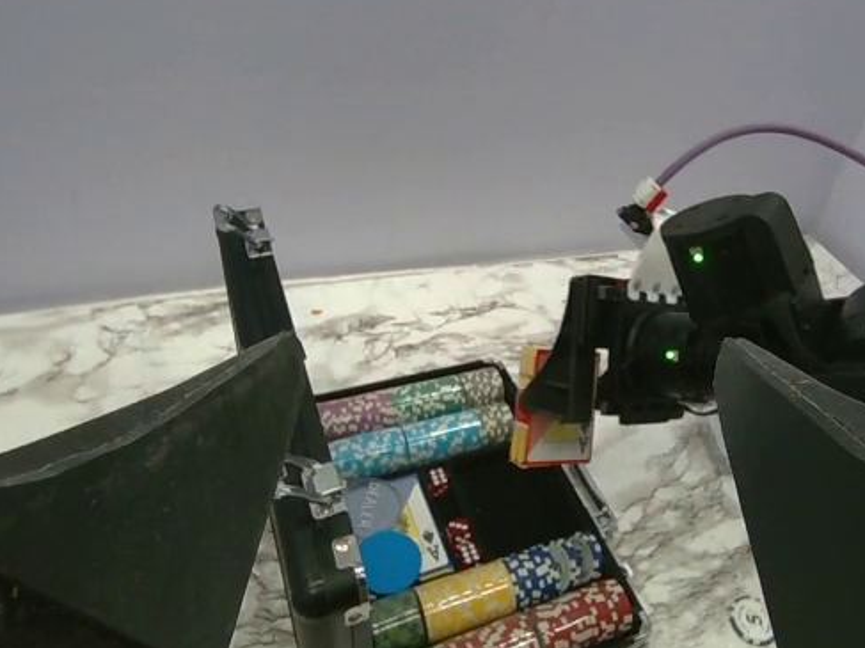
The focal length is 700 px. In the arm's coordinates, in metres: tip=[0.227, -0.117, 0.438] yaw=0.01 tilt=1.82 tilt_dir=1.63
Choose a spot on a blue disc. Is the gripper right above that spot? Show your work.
Blue disc: at (393, 558)
Spot straight below the gripper: below the image
Gap right in the image ≈ -0.038 m
Gap up in the image ≈ 0.186 m
Image right, in the arm's axes = (cos(yaw), sin(yaw)) = (cos(0.01), sin(0.01)) = (1.000, 0.010)
Image up, in the arm's axes = (-sin(yaw), cos(yaw)) = (-0.010, 1.000)
Move = gap right · image right + gap up · image up = -0.038 · (1.000, 0.010) + 0.186 · (-0.010, 1.000) = (-0.040, 0.186) m
New position = tip + move = (0.227, -0.117) + (-0.040, 0.186) = (0.187, 0.069) m
Length of the move = √((-0.040)² + 0.186²) = 0.190 m
Lined up (within 0.02 m)? 0.190 ≥ 0.02, so no
